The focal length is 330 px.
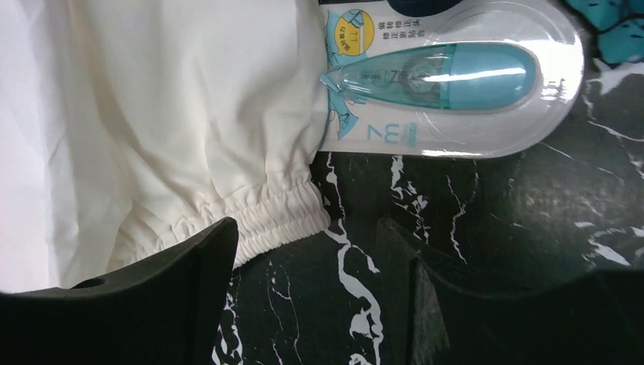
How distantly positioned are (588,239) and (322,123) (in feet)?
0.451

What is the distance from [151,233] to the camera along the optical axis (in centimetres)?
20.1

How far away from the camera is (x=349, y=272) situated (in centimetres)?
20.7

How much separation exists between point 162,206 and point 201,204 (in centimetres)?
2.2

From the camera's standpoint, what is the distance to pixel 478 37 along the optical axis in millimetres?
143

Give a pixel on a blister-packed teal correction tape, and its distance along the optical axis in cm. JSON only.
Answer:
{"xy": [448, 76], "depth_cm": 14.0}

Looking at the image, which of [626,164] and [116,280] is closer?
[116,280]

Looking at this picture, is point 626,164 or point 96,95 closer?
point 626,164

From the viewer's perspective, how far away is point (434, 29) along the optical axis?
152mm

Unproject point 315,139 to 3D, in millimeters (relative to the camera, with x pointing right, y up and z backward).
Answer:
(-4, 26, -185)

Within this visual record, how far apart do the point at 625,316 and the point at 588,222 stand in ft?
0.464

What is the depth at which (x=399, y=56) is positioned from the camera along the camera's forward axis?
5.88 inches

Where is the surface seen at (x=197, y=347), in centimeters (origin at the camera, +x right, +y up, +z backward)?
(-3.8, -4.9, -9.9)

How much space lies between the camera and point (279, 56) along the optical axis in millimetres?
163

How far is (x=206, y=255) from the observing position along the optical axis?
108 millimetres

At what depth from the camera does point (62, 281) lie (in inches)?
6.71

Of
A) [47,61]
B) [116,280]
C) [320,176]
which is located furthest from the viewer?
[320,176]

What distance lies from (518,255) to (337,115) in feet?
0.385
